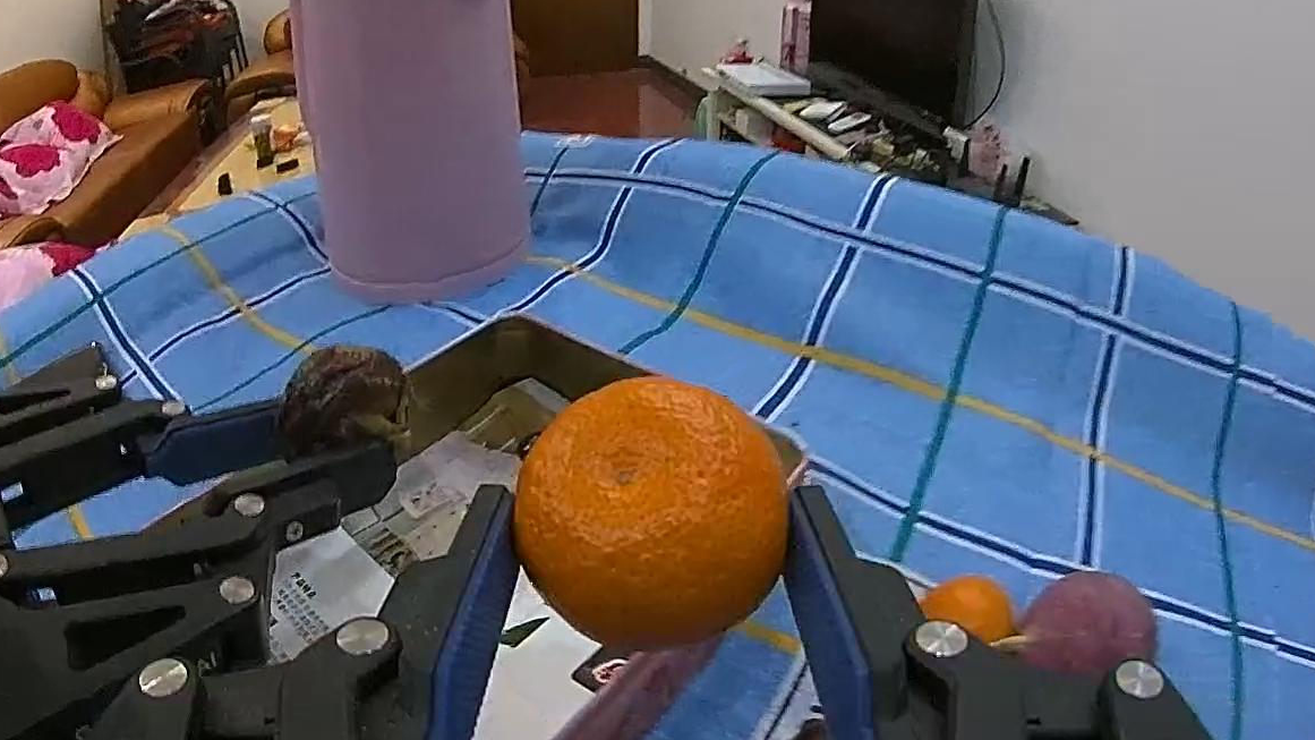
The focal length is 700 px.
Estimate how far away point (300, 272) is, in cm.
42.9
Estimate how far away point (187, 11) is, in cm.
289.8
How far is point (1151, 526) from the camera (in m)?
0.237
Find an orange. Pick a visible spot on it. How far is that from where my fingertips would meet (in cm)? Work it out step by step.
Where the fingertips would meet: pixel (652, 516), depth: about 12.9 cm
Orange: pixel (652, 496), depth: about 10.0 cm
Forward = object depth - fingertip depth = 10.0 - 12.9 = -2.9 cm
Right of the fingertips: about 0.0 cm
Down from the fingertips: about -1.1 cm
Total distance = sqrt(forward^2 + right^2 + down^2) = sqrt((-2.9)^2 + 0.0^2 + (-1.1)^2) = 3.1 cm
